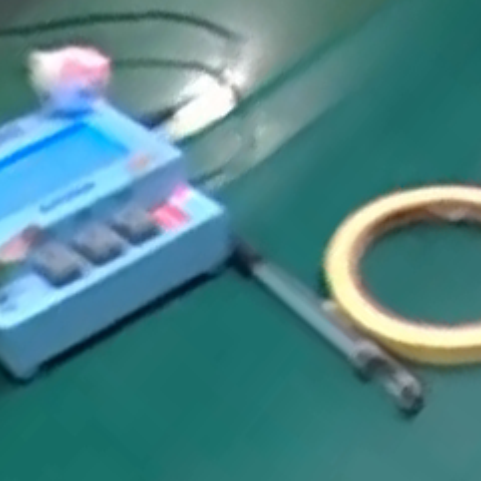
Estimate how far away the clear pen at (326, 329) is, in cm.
51.6
